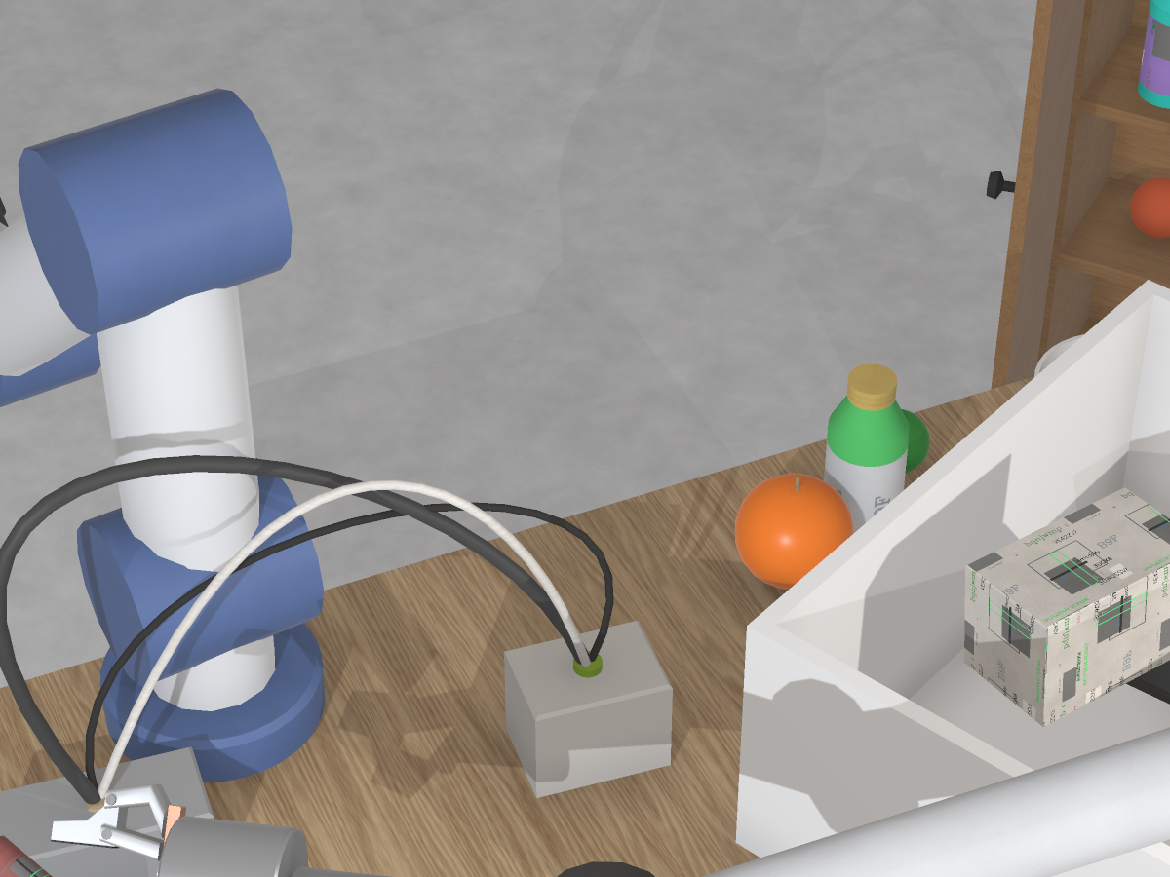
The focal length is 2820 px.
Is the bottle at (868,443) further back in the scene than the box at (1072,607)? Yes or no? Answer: yes
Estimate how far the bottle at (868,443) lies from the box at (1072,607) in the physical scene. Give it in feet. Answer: 0.9 ft
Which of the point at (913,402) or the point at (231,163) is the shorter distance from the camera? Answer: the point at (231,163)
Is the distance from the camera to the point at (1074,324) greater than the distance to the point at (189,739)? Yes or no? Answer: yes
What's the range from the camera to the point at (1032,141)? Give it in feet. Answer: 8.6 ft
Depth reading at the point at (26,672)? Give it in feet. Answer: 9.5 ft
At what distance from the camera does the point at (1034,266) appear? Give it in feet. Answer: 9.5 ft
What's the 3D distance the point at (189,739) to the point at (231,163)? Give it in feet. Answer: 1.2 ft
